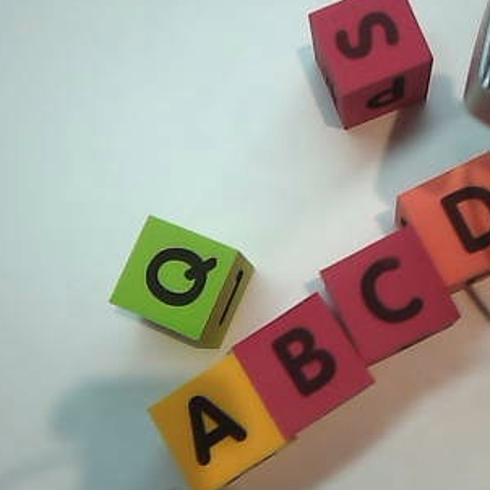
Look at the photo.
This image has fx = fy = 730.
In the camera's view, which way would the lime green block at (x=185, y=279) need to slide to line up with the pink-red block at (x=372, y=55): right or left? Right
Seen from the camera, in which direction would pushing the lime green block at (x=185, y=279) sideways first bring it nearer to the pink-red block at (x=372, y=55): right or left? Right
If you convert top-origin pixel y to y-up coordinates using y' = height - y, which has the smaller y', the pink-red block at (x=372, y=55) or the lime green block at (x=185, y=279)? The lime green block
